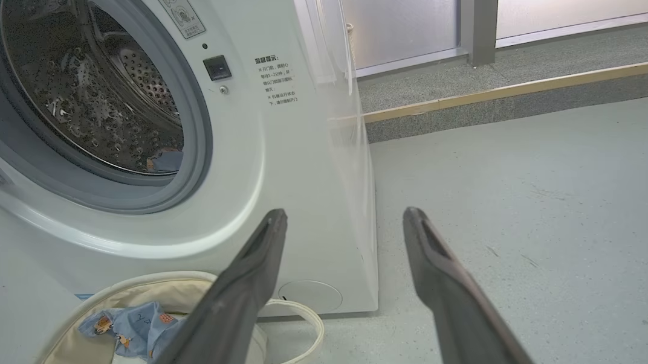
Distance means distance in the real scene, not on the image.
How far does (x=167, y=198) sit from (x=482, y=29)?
1.116m

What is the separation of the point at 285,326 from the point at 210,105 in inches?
17.19

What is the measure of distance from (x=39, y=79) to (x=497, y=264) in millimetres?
864

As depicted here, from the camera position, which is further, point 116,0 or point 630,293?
point 630,293

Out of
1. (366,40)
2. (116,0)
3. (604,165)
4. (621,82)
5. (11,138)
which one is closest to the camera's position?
(116,0)

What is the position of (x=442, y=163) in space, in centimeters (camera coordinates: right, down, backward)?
(35.4, -5.5, -87.0)

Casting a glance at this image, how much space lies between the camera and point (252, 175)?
15.13 inches

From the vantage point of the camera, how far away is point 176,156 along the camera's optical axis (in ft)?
1.717

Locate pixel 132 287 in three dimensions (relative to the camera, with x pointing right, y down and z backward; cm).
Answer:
(-31.6, 17.5, -51.1)

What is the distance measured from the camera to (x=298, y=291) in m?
0.509

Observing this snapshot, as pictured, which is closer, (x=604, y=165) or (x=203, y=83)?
(x=203, y=83)

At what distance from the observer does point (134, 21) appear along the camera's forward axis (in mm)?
280

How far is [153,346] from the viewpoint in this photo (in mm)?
430

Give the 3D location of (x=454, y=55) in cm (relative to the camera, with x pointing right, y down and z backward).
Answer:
(51.1, -50.0, -112.7)

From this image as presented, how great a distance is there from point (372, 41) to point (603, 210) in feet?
3.058

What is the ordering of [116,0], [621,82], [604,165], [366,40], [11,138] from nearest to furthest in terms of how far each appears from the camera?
[116,0], [11,138], [604,165], [621,82], [366,40]

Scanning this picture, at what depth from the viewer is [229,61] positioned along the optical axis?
29.9 centimetres

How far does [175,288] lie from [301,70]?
41.2cm

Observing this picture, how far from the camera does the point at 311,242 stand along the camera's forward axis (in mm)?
429

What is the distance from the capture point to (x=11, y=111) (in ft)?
1.356

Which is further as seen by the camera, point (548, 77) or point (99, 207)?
point (548, 77)

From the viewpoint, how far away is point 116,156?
51.3cm

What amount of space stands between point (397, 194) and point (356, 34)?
0.691m
